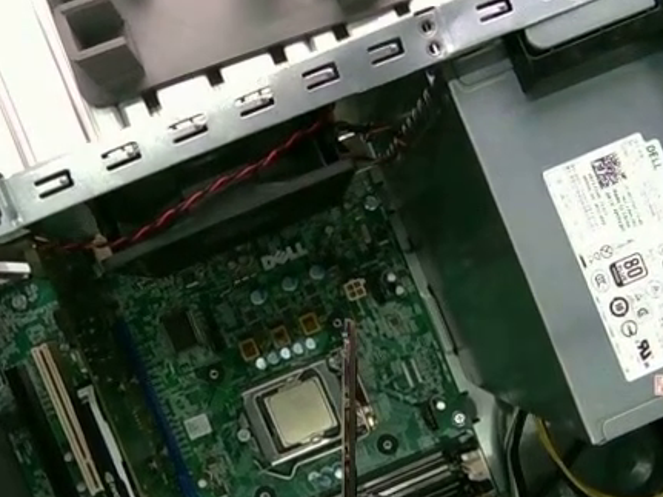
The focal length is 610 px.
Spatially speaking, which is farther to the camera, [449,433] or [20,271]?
[449,433]

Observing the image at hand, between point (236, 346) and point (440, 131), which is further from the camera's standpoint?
point (236, 346)

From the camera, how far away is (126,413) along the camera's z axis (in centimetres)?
28.2

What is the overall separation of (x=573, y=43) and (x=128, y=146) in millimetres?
145

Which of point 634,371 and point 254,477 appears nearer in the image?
point 634,371

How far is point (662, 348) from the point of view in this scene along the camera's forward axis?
20.9 cm

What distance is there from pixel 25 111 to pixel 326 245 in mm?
193

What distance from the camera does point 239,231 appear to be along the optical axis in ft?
0.864

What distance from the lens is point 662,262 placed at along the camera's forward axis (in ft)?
0.692

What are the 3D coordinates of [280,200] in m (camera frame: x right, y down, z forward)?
(-0.017, -0.016, 0.210)

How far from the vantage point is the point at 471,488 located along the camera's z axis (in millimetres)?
328

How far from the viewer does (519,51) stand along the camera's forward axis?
0.205 metres

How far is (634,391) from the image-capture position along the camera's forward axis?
8.15 inches

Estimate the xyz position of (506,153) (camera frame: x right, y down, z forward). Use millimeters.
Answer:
(59, -32, 211)

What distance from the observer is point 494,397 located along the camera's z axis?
35.8 centimetres

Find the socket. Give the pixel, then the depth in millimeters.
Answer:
(294, 411), 332 millimeters

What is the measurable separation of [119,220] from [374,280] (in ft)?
0.575

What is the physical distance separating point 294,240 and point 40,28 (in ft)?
0.642
